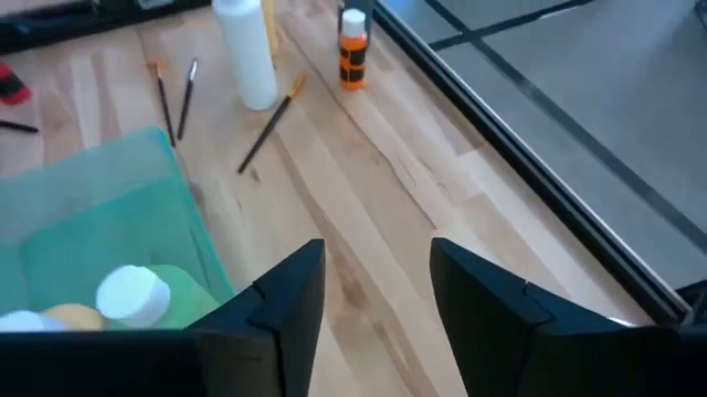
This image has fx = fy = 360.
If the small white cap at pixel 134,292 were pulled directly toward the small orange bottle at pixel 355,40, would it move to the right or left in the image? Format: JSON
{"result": "right"}
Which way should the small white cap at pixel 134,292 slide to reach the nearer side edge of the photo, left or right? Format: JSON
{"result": "left"}
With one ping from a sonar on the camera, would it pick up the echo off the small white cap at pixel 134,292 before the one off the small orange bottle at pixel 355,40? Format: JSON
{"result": "yes"}
